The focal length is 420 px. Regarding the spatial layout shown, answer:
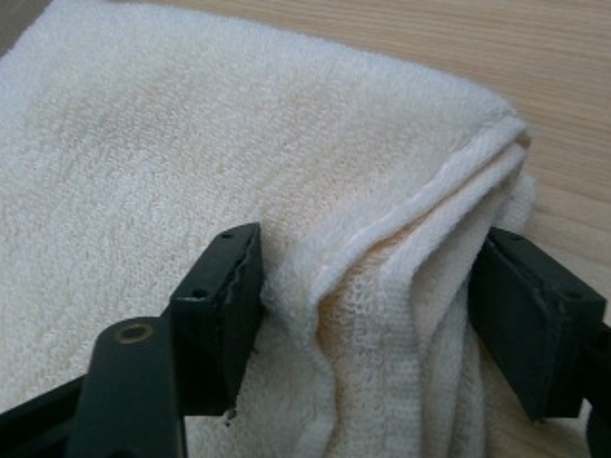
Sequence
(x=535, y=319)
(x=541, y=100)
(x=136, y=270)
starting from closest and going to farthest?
(x=535, y=319)
(x=136, y=270)
(x=541, y=100)

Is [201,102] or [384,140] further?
[201,102]

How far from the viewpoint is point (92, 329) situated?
91 mm

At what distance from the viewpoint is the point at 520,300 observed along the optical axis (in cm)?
7.3

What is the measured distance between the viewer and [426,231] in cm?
7.5

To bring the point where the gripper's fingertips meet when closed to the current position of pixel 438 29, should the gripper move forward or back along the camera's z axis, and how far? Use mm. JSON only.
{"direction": "forward", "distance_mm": 45}

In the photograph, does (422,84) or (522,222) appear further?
(522,222)

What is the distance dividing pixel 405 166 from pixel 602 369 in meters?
0.048

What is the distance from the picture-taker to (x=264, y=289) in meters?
0.086

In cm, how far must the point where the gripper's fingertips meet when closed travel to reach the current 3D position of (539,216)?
5.2

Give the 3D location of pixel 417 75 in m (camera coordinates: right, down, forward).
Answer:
(0.024, -0.033, 0.088)

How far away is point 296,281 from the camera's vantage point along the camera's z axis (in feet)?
0.264

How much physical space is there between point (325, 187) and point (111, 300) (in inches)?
2.03

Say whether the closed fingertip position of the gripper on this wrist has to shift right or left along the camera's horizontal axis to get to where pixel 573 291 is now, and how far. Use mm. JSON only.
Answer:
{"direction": "right", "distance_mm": 27}

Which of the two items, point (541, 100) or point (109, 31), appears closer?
point (109, 31)

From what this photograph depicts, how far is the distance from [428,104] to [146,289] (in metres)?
0.070

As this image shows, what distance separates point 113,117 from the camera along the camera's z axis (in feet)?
0.340

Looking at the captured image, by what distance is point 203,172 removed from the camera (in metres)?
0.090

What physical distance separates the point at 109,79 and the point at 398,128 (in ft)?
0.255

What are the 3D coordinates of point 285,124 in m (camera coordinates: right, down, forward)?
(-0.004, -0.022, 0.088)

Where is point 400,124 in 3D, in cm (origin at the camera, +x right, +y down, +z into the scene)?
(2.0, -2.1, 8.4)

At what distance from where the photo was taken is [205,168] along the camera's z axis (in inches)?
3.54

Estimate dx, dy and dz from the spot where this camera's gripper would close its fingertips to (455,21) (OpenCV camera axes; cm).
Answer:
(4.2, -8.6, 4.4)

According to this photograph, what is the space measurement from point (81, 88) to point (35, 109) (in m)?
0.015

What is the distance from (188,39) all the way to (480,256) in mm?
92

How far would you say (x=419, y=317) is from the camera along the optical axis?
0.252 feet

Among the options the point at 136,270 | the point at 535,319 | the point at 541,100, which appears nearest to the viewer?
the point at 535,319
